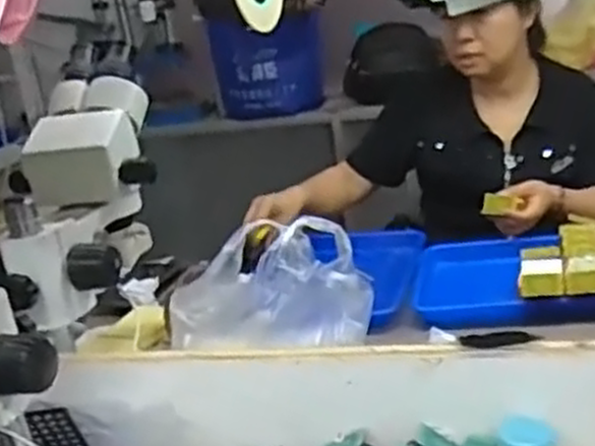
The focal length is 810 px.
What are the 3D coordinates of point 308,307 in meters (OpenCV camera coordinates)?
(0.014, 0.092, 0.863)

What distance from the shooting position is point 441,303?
1107mm

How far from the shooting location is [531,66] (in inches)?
58.20

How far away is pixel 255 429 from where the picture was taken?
77.7 cm

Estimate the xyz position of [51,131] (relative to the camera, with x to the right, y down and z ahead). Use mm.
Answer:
(-297, -108, 1032)

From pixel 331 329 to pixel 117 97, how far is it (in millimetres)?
410

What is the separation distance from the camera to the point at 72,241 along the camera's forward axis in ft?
3.086

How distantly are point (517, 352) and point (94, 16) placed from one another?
85.72 inches

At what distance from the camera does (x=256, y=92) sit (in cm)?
233.7

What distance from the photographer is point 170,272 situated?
1366 mm

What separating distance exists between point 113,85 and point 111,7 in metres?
1.614

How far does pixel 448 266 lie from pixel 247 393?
50.5cm

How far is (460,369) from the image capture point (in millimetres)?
706

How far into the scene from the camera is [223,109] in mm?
2431

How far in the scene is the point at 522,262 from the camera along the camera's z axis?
1.096m

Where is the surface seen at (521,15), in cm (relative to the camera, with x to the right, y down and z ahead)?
(38.2, -34.7, 138.6)
